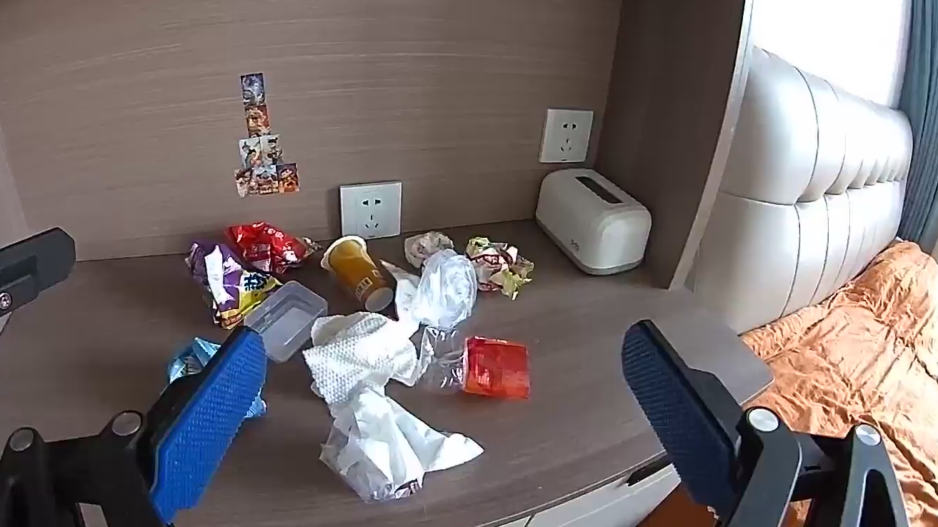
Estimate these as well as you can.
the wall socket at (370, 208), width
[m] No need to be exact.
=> roughly 0.08 m
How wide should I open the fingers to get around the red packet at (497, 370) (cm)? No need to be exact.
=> The red packet at (497, 370): about 6 cm.
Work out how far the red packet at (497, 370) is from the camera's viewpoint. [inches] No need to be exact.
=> It's roughly 15 in from the lens.
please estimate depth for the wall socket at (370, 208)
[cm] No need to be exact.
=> Roughly 60 cm from the viewpoint.
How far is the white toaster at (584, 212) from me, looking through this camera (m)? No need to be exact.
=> That's 0.57 m.
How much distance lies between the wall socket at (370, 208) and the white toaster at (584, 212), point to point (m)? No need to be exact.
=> Just about 0.29 m.
